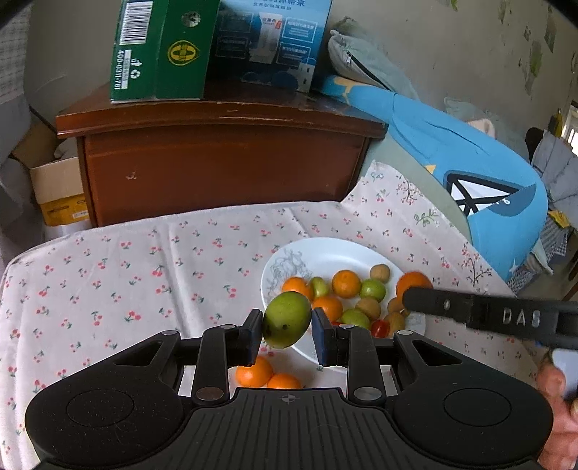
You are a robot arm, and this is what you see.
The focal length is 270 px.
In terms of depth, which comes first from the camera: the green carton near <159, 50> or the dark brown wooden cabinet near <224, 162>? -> green carton
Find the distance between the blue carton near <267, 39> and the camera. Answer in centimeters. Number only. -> 44
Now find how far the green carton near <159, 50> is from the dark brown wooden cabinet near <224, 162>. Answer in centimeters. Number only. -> 18
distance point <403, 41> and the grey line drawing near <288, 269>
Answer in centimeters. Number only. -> 91
